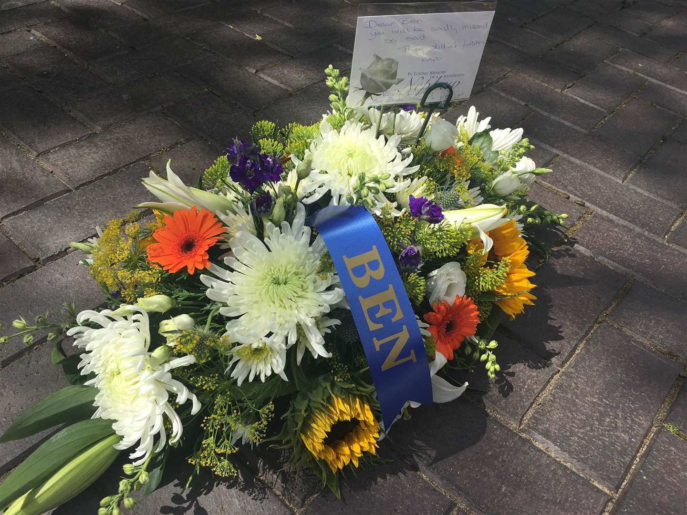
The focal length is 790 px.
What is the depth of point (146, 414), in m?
0.586
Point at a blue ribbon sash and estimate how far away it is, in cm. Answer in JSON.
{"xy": [377, 306], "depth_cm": 62.2}
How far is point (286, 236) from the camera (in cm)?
61.1
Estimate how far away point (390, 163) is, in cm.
65.7
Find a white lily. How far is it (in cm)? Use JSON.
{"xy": [181, 195], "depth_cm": 64.2}
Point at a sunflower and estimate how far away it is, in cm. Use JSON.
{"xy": [516, 270], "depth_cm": 72.3}
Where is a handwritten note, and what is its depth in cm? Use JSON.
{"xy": [415, 56], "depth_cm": 70.9}
